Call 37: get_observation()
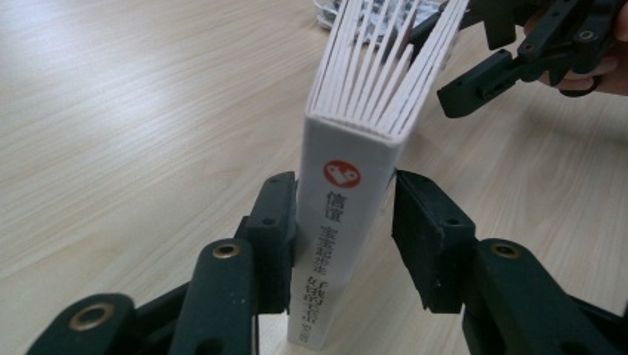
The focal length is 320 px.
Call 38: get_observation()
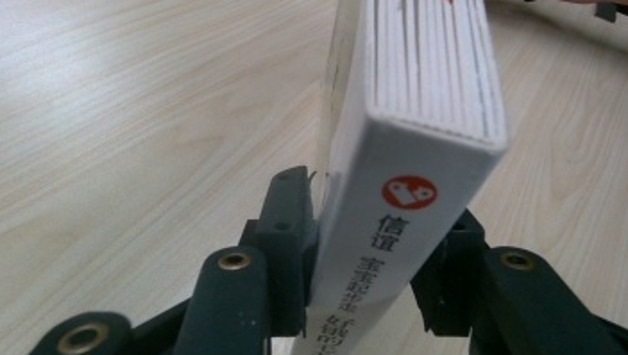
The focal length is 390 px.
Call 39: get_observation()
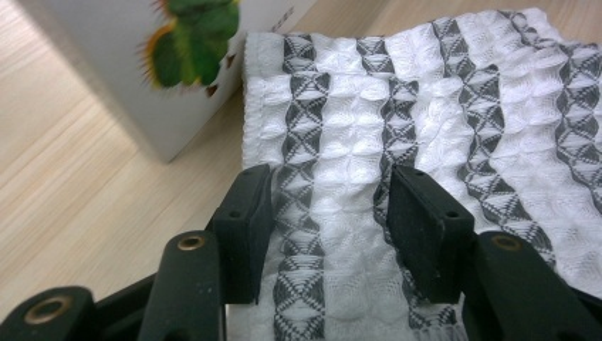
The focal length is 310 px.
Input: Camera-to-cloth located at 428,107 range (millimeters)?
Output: 111 mm, roughly.
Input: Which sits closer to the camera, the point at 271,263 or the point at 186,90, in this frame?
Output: The point at 271,263 sits closer.
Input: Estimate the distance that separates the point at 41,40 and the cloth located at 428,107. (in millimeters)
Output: My estimate is 177 mm.
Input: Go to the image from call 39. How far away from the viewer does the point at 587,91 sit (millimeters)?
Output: Roughly 106 mm from the viewpoint.
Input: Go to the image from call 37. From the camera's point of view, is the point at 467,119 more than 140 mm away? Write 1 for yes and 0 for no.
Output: 1
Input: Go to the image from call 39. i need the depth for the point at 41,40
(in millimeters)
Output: It's 145 mm away.
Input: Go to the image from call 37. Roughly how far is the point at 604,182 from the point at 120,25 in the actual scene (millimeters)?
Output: It comes to 443 mm.
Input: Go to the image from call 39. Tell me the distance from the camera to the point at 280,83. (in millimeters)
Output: Around 104 mm.
